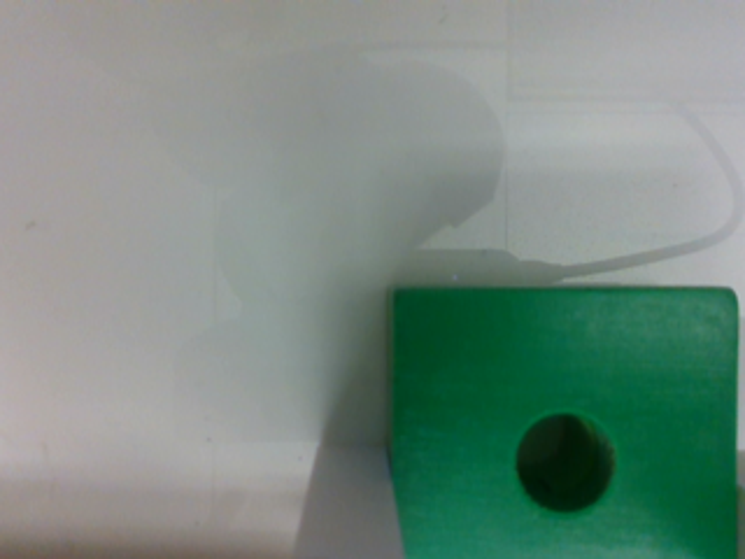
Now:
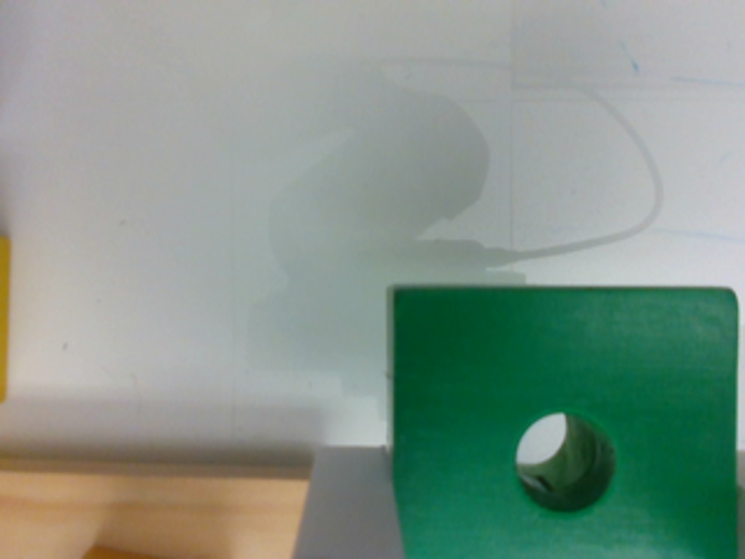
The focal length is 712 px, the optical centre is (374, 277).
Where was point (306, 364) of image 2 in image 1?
[287, 432]
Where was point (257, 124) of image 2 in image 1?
[218, 82]
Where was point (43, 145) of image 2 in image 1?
out of view
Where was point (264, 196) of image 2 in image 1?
[227, 187]
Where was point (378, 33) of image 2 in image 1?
out of view
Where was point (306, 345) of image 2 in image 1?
[288, 405]
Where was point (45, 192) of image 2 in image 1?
out of view
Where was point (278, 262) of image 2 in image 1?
[247, 282]
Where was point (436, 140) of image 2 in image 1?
[478, 108]
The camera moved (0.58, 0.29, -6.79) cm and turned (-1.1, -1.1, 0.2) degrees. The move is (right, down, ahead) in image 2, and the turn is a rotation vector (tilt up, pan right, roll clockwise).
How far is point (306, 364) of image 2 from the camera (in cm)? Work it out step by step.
Same point in image 1: (287, 432)
Lens distortion: small
Corrected for the turn = (287, 432) rotated by (1.1, 1.1, -0.2) degrees = (302, 418)
Disparity in y = 418 - 364 = 54 px
Pixels from centre = 418 - 277 = 141 px
Depth = (focal length · move down - pixels from centre · move ahead) / disparity = (712 · 0.29 - 141 · (-6.79)) / 54 = (206.48 - (-957.39)) / 54 = 1163.87 / 54 = 21.6 cm
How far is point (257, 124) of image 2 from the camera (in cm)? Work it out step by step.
Same point in image 1: (218, 82)
Lens distortion: small
Corrected for the turn = (218, 82) rotated by (1.1, 1.1, -0.2) degrees = (231, 69)
Disparity in y = 69 - 124 = -55 px
Pixels from centre = 69 - 277 = -208 px
Depth = (focal length · move down - pixels from centre · move ahead) / disparity = (712 · 0.29 - (-208) · (-6.79)) / (-55) = (206.48 - 1412.32) / (-55) = -1205.84 / (-55) = 21.9 cm
